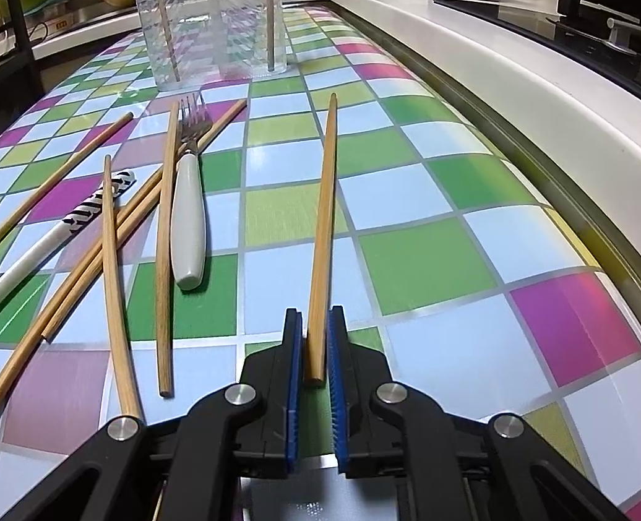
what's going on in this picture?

a black two-fingered gripper is positioned around a wooden chopstick on a checked surface, with more chopsticks and a fork lying to the left and clear containers at the back.

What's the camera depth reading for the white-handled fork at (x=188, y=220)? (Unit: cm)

Approx. 16.7 cm.

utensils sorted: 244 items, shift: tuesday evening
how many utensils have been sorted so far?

244 items

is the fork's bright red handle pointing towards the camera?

the handle does point towards the camera, but it's white, not red.

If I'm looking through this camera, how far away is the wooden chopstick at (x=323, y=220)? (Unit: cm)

Approx. 17.2 cm.

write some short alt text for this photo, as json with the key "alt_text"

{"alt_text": "a black gripper over a colourful checked surface with wooden chopsticks and a fork"}

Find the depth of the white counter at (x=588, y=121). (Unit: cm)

Approx. 14.1 cm.

